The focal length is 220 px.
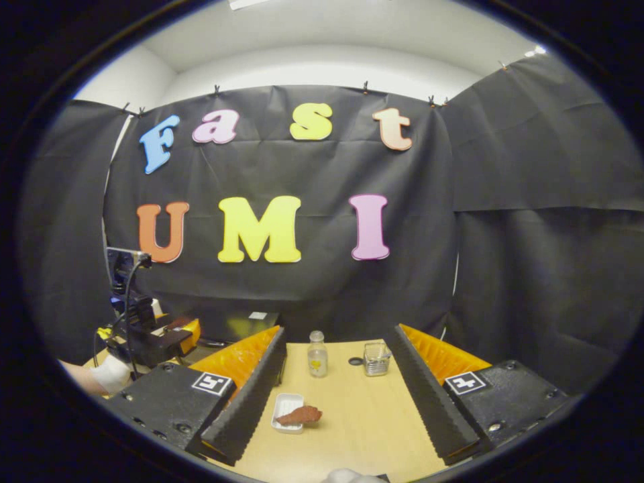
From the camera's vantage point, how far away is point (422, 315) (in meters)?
0.900

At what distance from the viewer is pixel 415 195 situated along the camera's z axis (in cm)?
88.5

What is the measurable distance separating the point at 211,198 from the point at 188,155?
0.301m

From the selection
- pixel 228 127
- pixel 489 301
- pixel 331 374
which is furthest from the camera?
pixel 228 127

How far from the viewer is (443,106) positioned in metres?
0.833

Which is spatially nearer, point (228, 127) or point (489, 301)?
point (489, 301)

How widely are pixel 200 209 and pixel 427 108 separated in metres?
1.309

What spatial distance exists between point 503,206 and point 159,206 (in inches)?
57.61

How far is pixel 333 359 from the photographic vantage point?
65.0 centimetres

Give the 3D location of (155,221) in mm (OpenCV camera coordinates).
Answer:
(-813, -115, 811)

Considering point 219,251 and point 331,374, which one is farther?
point 219,251

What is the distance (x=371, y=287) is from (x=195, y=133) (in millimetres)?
1172

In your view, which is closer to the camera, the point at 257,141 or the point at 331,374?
the point at 331,374

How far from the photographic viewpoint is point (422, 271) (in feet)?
2.920

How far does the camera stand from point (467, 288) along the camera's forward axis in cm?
78.4

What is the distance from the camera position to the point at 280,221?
871 mm

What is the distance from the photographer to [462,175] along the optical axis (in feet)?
2.620

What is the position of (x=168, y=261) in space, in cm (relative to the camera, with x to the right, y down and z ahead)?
(-73.3, 9.9, 82.8)

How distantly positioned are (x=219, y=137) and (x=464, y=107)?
1.188 m

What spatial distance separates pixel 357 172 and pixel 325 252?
412 mm

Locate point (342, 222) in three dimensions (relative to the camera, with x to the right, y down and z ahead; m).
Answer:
(0.083, -0.089, 0.875)

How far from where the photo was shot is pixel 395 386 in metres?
0.464

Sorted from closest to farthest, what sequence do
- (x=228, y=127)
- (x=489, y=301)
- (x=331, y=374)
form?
(x=331, y=374)
(x=489, y=301)
(x=228, y=127)
